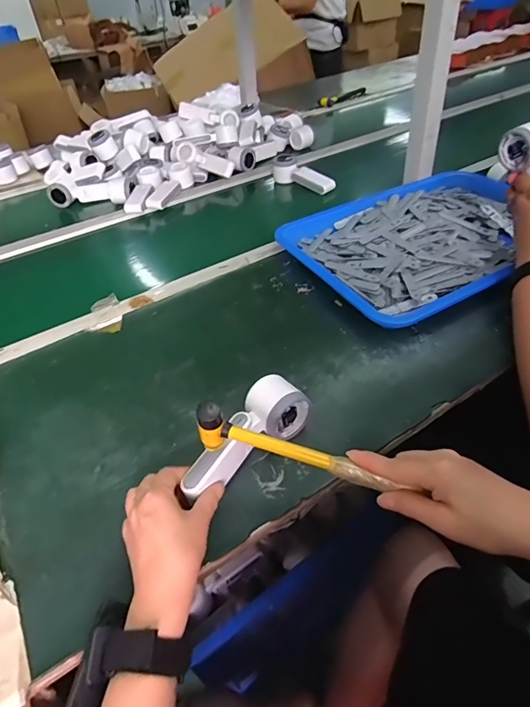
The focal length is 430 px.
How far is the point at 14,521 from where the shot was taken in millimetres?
448

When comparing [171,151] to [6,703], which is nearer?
[6,703]

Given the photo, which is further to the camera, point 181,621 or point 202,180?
point 202,180

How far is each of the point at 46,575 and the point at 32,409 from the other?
220 mm

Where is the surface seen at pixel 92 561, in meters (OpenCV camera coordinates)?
(-0.163, 0.195, 0.415)

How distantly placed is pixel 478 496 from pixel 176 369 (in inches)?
15.48

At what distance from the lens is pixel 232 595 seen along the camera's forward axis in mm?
754

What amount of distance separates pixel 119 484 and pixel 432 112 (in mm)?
828

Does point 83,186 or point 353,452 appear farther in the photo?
point 83,186

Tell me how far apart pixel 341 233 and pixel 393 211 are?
11.2 cm

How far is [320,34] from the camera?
90.32 inches

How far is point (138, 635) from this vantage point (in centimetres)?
30.8

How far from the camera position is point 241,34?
1169 millimetres

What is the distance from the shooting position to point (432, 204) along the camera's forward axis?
0.818m

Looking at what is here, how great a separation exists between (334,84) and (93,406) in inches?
83.61

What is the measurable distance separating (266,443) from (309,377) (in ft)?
0.588

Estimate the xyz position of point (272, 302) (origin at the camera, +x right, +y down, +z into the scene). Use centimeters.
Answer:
(1.1, -8.4, 69.7)

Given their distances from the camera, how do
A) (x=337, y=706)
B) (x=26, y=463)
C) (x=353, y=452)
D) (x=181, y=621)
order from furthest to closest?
(x=337, y=706) → (x=26, y=463) → (x=353, y=452) → (x=181, y=621)

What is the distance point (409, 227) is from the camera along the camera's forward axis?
750 millimetres

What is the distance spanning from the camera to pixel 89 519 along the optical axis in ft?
1.464

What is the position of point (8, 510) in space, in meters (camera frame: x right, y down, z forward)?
(-0.270, 0.164, 0.457)

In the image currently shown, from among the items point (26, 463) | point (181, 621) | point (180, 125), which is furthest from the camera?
point (180, 125)

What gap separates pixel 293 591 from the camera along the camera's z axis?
0.913 m
